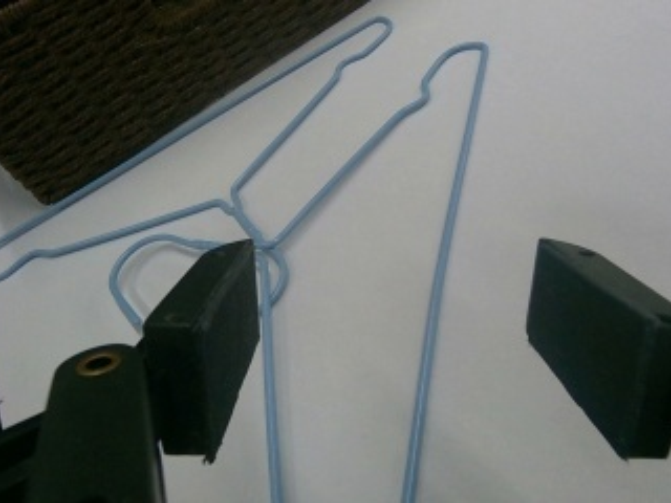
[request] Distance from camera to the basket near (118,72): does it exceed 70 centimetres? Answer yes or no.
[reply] No
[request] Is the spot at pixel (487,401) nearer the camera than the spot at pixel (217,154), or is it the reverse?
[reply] The spot at pixel (487,401)
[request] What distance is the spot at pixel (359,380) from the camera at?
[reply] 19.9 centimetres
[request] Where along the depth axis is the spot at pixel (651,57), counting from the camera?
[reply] 26.8 centimetres
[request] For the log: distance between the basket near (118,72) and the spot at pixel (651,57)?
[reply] 35.3 centimetres
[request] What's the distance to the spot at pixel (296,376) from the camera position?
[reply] 21.0 centimetres
